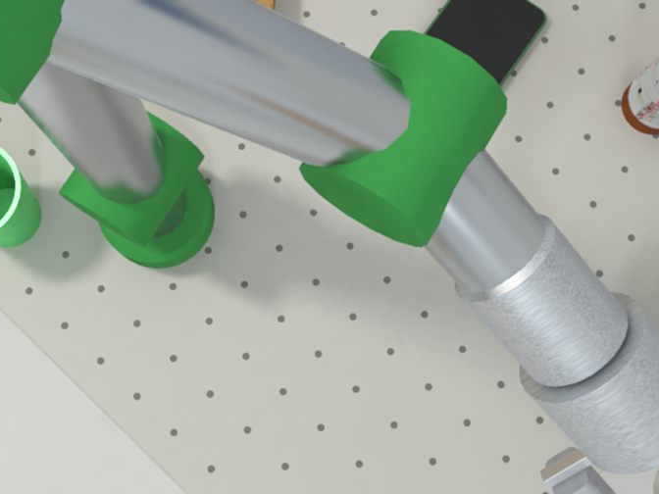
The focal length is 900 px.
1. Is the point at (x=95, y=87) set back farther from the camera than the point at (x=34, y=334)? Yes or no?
no
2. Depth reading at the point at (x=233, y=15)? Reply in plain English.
Maybe 30.0cm.
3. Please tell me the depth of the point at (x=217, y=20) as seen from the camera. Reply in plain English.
29.5cm, roughly.
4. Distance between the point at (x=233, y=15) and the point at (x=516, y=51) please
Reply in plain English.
Approximately 42.8cm.
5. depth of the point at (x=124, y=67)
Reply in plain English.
Estimated at 28.7cm.
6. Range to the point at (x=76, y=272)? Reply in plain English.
Roughly 65.1cm from the viewpoint.
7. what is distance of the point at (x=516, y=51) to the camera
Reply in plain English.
Its depth is about 68.5cm.
